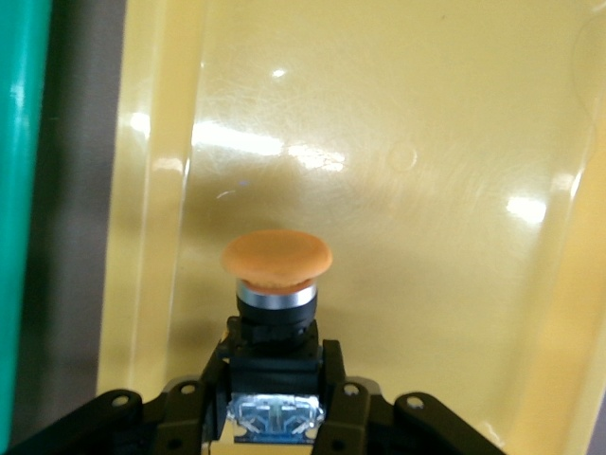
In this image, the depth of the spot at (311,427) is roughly 13.7 cm.
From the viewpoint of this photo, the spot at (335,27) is 17.8 cm away.
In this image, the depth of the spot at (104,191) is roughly 17.5 cm.
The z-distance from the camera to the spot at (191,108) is 17.2 cm.
